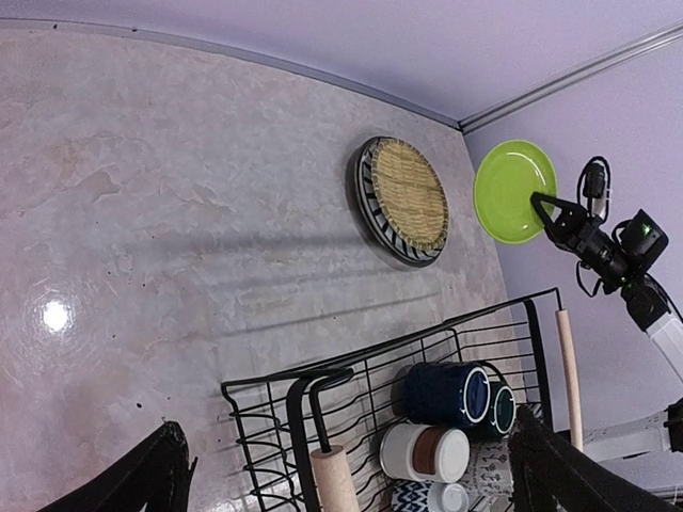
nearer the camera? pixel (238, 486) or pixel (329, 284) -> Pixel (238, 486).
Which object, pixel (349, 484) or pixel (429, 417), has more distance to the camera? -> Pixel (429, 417).
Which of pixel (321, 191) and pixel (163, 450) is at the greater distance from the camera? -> Pixel (321, 191).
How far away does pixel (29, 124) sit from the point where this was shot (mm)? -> 251 mm.
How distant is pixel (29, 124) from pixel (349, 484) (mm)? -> 390 mm.
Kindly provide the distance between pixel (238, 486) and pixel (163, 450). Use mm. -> 292 mm.
